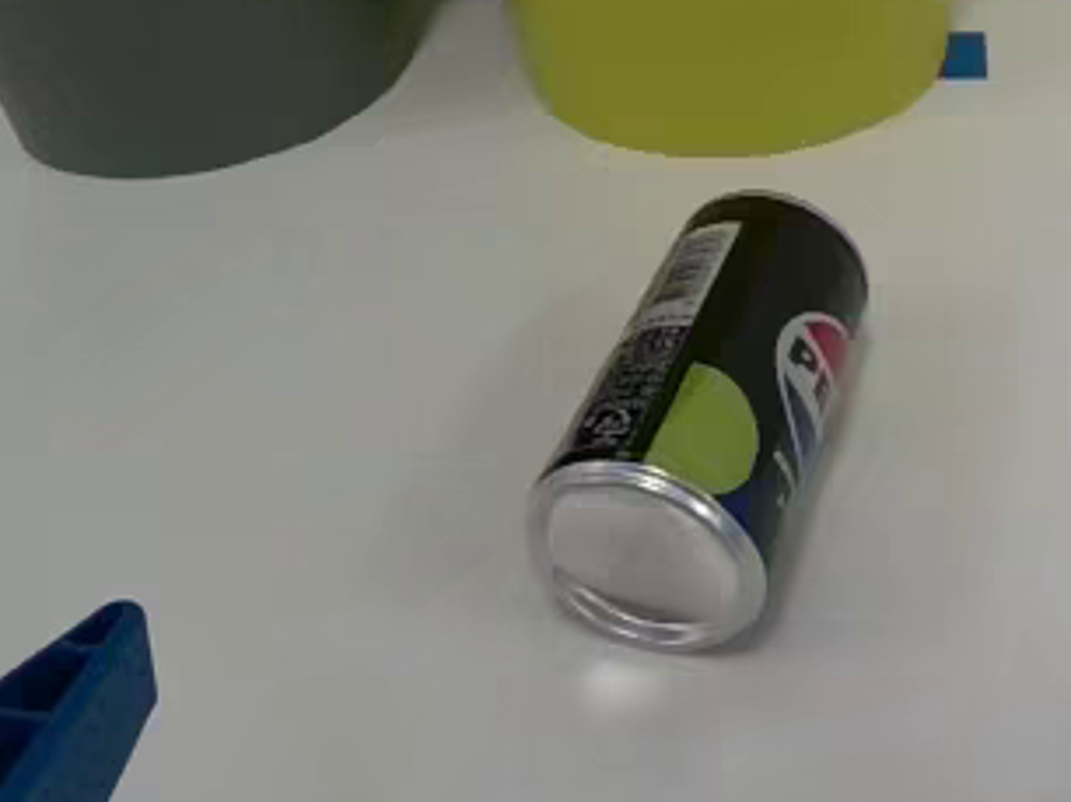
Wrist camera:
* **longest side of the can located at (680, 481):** 11.3 cm
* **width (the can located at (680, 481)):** 4.9 cm
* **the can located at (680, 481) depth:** 27.0 cm
